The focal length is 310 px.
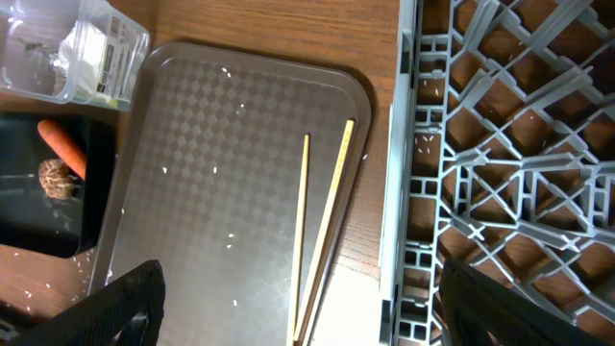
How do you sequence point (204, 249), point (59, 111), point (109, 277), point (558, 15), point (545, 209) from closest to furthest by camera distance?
point (558, 15)
point (545, 209)
point (204, 249)
point (109, 277)
point (59, 111)

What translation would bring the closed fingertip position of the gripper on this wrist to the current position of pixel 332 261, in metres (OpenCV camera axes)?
(0.029, 0.060, 0.232)

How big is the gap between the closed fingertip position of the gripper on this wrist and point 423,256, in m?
0.229

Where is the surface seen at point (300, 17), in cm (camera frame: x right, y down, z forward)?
(-0.5, -17.3, 35.0)

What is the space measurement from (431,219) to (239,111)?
239 millimetres

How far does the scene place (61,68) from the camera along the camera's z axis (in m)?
0.436

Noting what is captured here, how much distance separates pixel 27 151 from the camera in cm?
47.3

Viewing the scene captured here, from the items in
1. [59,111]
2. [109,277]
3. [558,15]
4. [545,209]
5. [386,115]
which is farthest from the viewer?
[59,111]

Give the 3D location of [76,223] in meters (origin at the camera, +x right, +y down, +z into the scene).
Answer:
(-0.325, 0.074, 0.440)

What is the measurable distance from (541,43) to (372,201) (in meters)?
0.199

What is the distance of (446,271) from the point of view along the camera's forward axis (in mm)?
91

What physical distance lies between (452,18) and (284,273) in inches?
11.90

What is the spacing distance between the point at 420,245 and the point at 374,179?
77mm

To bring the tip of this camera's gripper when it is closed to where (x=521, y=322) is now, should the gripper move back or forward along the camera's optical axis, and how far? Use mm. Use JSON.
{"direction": "back", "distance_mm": 35}

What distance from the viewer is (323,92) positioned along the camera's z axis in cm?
33.6

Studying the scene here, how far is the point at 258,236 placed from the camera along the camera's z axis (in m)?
0.352

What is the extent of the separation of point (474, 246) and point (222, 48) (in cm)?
34.9

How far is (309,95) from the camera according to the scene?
0.340 metres

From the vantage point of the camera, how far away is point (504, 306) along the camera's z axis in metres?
0.065

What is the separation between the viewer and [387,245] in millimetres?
217

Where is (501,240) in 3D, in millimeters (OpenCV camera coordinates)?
(170, 60, 268)

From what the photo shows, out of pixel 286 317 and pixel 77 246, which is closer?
pixel 286 317

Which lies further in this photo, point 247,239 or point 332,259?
point 247,239

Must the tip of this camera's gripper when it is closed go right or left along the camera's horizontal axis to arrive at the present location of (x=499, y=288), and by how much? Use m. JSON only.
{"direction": "right", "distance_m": 0.045}

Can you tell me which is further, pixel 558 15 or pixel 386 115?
pixel 386 115

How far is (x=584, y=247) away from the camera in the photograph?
25.0 centimetres

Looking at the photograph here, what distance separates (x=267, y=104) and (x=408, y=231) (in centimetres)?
20.3
